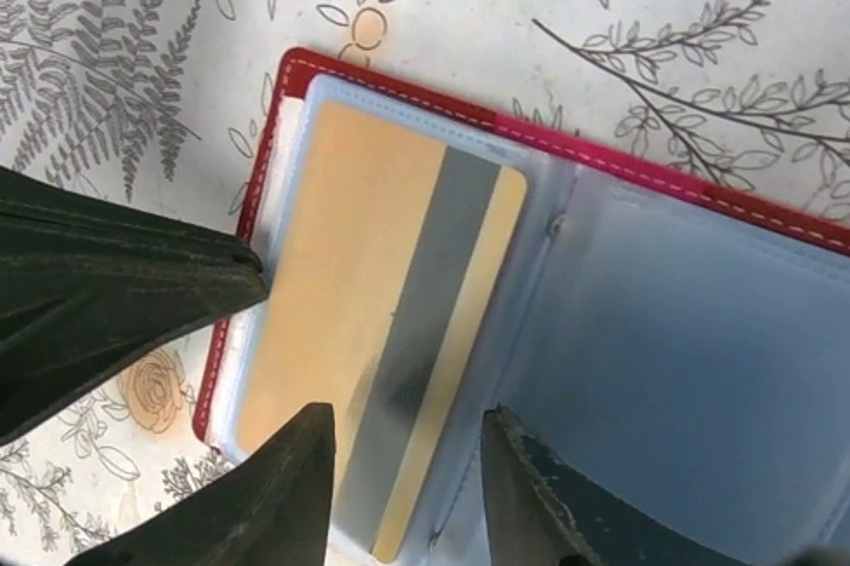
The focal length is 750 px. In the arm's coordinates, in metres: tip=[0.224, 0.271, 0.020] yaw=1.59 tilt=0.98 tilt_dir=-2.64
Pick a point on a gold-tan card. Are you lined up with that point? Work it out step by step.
Gold-tan card: pixel (406, 207)
Spot straight below the gripper: (423, 418)
Offset right in the image: about -0.001 m
Offset up in the image: about 0.043 m
Image right, in the arm's axes = (cos(yaw), sin(yaw)) = (cos(1.59), sin(1.59)) = (-0.019, 1.000)
Image up, in the arm's axes = (-sin(yaw), cos(yaw)) = (-1.000, -0.019)
Move = offset right * image right + offset up * image up = -0.001 * (-0.019, 1.000) + 0.043 * (-1.000, -0.019) = (-0.043, -0.002) m
New position = tip + move = (0.224, 0.271) + (-0.043, -0.002) = (0.181, 0.269) m
Distance to move = sqrt((-0.043)^2 + (-0.002)^2) = 0.043 m
Lined up (within 0.02 m)? 0.043 >= 0.02, so no
